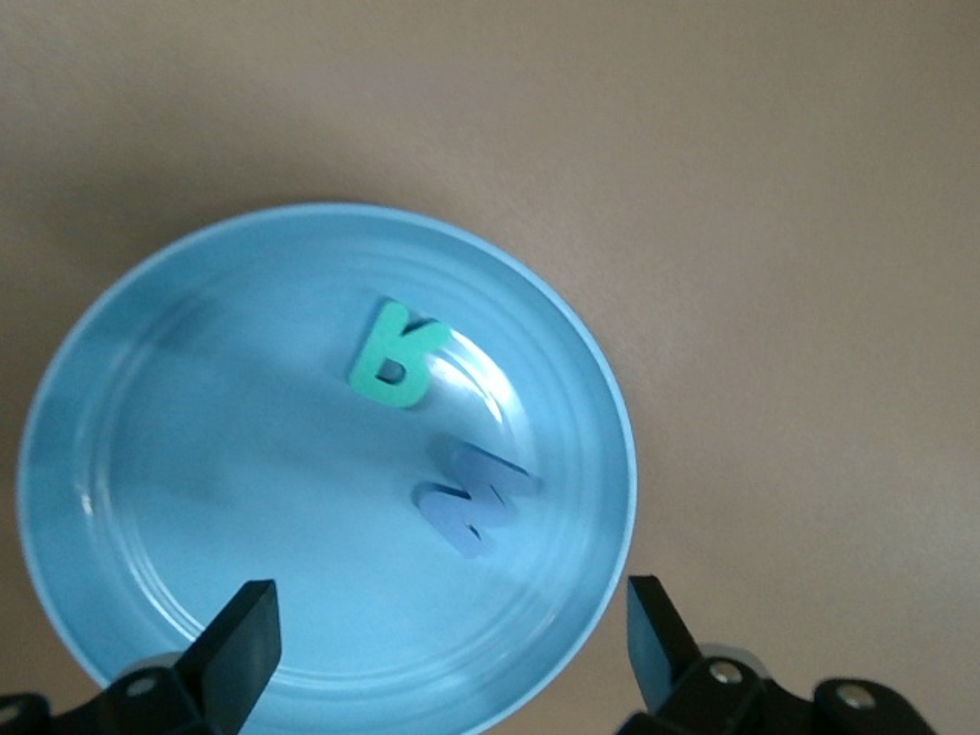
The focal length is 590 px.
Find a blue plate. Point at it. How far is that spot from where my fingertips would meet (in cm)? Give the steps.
Where the fingertips would meet: at (454, 585), depth ≈ 16.4 cm
Blue plate: at (614, 414), depth ≈ 20.3 cm
Forward = object depth - fingertip depth = 20.3 - 16.4 = 3.9 cm
Right of the fingertips ≈ 5.2 cm
Down from the fingertips ≈ -4.5 cm
Straight-line distance = √(forward² + right² + down²) = √(3.9² + 5.2² + (-4.5)²) = 7.9 cm
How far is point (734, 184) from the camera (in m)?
0.220
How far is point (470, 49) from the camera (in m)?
0.197
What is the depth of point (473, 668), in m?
0.221
